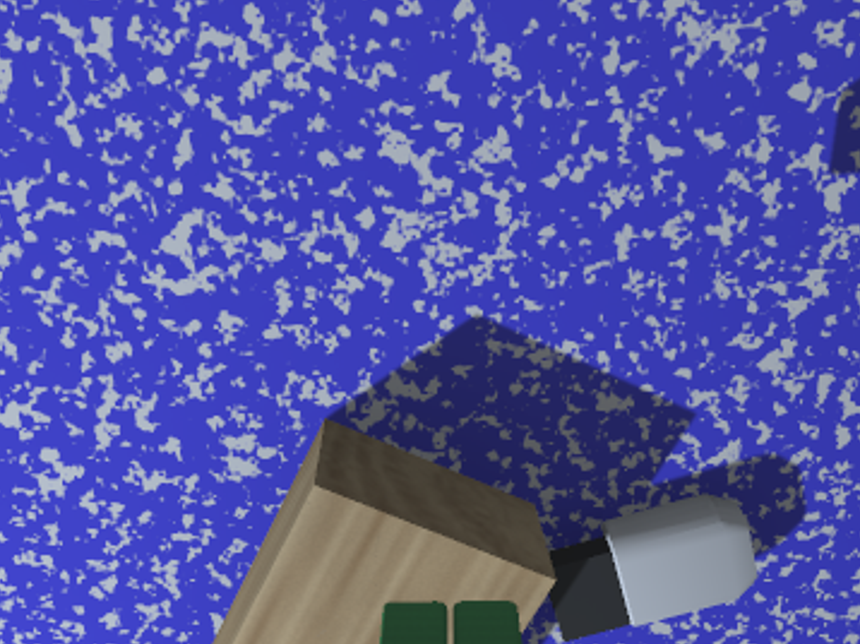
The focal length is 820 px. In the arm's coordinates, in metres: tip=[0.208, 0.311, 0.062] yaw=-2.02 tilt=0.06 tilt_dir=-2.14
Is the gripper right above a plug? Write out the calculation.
Plug: pixel (654, 565)
Spot straight below the gripper: (431, 424)
Error right in the picture ~ 0.051 m
Error up in the picture ~ -0.032 m
Picture right, in the arm's axes = (cos(yaw), sin(yaw)) = (cos(-2.02), sin(-2.02)) = (-0.434, -0.901)
Picture up, in the arm's axes = (-sin(yaw), cos(yaw)) = (0.901, -0.434)
Move = error right * picture right + error up * picture up = 0.051 * (-0.434, -0.901) + (-0.032) * (0.901, -0.434) = (-0.051, -0.032) m
Target = tip + move = (0.208, 0.311) + (-0.051, -0.032) = (0.157, 0.279) m
Distance to move = sqrt((-0.051)**2 + (-0.032)**2) = 0.060 m
Lined up (within 0.02 m)? 0.060 >= 0.02, so no
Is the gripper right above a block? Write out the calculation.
Block: pixel (335, 597)
Spot straight below the gripper: (431, 424)
Error right in the picture ~ -0.022 m
Error up in the picture ~ -0.025 m
Picture right, in the arm's axes = (cos(yaw), sin(yaw)) = (cos(-2.02), sin(-2.02)) = (-0.434, -0.901)
Picture up, in the arm's axes = (-sin(yaw), cos(yaw)) = (0.901, -0.434)
Move = error right * picture right + error up * picture up = -0.022 * (-0.434, -0.901) + (-0.025) * (0.901, -0.434) = (-0.013, 0.031) m
Target = tip + move = (0.208, 0.311) + (-0.013, 0.031) = (0.195, 0.342) m
Distance to move = sqrt((-0.013)**2 + 0.031**2) = 0.034 m
Lined up (within 0.02 m)? 0.034 >= 0.02, so no
